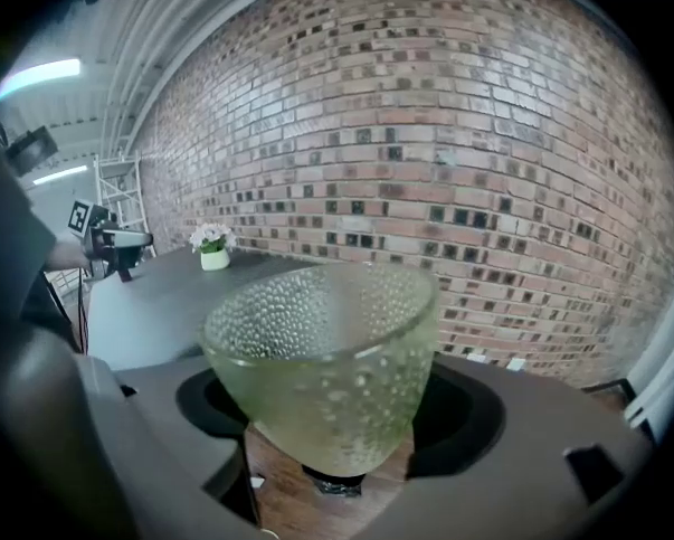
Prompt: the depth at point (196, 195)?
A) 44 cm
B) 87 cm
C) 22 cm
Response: B) 87 cm

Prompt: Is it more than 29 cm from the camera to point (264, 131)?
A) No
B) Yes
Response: B) Yes

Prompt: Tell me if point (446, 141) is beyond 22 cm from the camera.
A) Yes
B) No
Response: A) Yes

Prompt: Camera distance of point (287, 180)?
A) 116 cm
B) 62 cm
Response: B) 62 cm

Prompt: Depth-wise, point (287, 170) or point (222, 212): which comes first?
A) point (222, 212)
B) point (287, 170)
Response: B) point (287, 170)

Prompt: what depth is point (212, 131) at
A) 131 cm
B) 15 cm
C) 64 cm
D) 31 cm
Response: C) 64 cm

